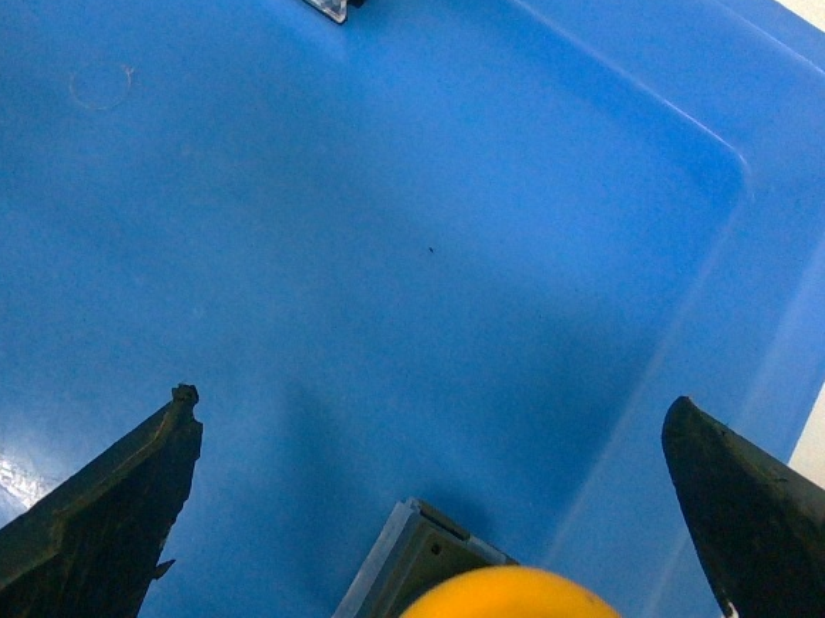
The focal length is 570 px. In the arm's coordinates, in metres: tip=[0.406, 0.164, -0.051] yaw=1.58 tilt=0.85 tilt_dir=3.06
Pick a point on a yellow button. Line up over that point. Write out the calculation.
Yellow button: at (501, 590)
Spot straight below the gripper: (397, 441)
Gap right in the picture: about 0.006 m
Gap up in the picture: about -0.024 m
Picture right, in the arm's axes = (cos(yaw), sin(yaw)) = (cos(1.58), sin(1.58)) = (-0.009, 1.000)
Picture up, in the arm's axes = (-sin(yaw), cos(yaw)) = (-1.000, -0.009)
Move = gap right * picture right + gap up * picture up = 0.006 * (-0.009, 1.000) + (-0.024) * (-1.000, -0.009) = (0.024, 0.006) m
Goal = tip + move = (0.406, 0.164) + (0.024, 0.006) = (0.430, 0.170) m
Distance to move = sqrt(0.024^2 + 0.006^2) = 0.025 m
Lined up to begin with (within 0.02 m)? 0.025 >= 0.02, so no
